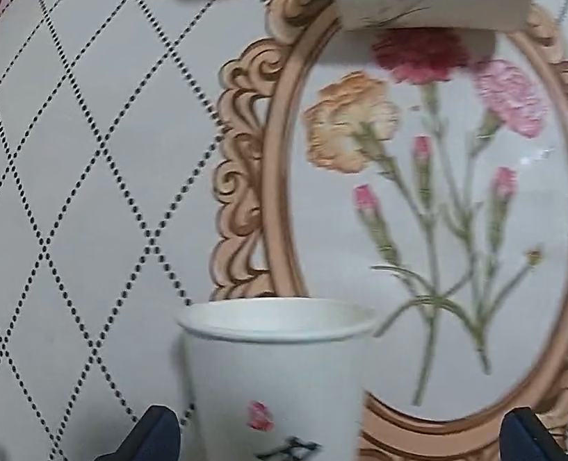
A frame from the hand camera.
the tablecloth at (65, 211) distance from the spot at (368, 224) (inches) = 6.2
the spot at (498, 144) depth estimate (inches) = 7.5
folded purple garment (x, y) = can't see any folded purple garment
